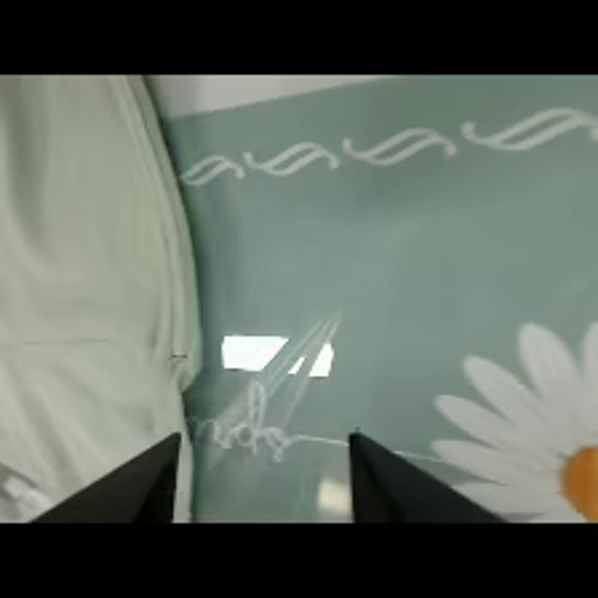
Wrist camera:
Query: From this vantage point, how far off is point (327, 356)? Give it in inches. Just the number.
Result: 9.1
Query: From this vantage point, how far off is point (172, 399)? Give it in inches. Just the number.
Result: 11.3
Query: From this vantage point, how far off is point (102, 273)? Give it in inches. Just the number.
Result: 10.6
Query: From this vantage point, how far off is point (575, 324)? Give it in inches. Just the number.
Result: 6.9
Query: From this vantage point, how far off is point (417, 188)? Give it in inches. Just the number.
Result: 7.1
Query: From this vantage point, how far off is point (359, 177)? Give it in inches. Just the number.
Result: 7.4
